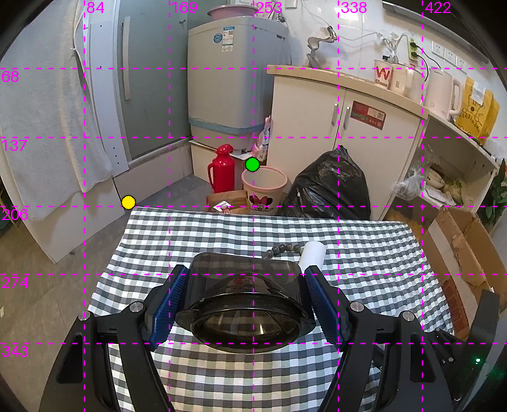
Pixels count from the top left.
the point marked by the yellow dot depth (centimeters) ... 110.0
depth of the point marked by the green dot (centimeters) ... 109.4
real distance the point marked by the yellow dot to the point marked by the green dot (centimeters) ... 82.1
